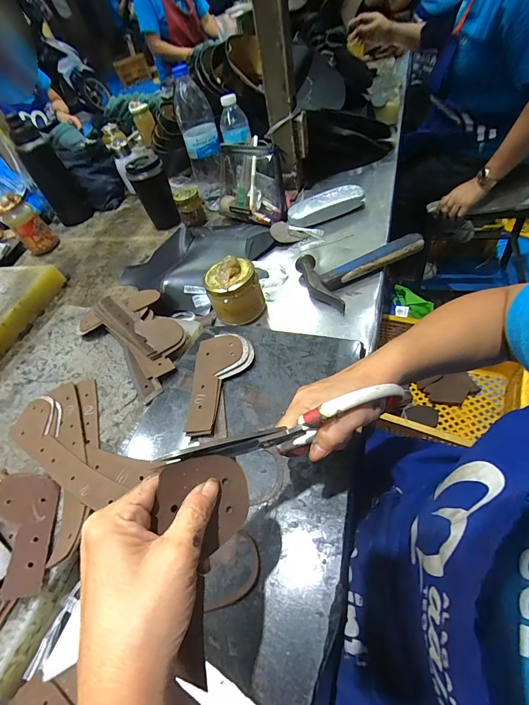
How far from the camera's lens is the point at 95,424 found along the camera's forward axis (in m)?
0.435

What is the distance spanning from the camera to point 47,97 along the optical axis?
128.6 cm

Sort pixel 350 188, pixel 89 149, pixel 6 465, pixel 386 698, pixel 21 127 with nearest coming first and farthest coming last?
pixel 386 698 → pixel 6 465 → pixel 350 188 → pixel 21 127 → pixel 89 149

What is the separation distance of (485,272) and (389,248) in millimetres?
1379

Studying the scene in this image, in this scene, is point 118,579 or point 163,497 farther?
point 163,497

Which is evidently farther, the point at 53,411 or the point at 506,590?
the point at 53,411

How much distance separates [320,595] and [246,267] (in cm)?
41.8

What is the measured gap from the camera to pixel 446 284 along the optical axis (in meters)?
1.550

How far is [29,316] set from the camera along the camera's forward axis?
68.3 centimetres

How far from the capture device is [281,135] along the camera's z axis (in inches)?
27.55

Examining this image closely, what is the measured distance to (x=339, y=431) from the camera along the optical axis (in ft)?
0.826

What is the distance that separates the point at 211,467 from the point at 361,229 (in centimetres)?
57.3

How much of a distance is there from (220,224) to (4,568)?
0.705 meters

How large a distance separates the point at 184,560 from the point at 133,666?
1.64 inches

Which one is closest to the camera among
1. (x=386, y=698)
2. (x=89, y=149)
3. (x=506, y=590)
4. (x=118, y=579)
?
(x=118, y=579)

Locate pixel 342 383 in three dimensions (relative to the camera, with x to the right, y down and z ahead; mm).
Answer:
(67, 27, 281)

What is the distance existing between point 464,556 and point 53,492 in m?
0.411

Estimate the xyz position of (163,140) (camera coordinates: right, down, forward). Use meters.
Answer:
(-0.253, -0.534, 0.825)

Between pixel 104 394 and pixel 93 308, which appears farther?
pixel 93 308

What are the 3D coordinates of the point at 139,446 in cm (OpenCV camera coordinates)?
(-15.2, 11.4, 39.8)

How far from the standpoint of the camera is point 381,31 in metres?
1.054

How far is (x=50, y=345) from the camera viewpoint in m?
0.559

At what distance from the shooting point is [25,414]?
0.461m
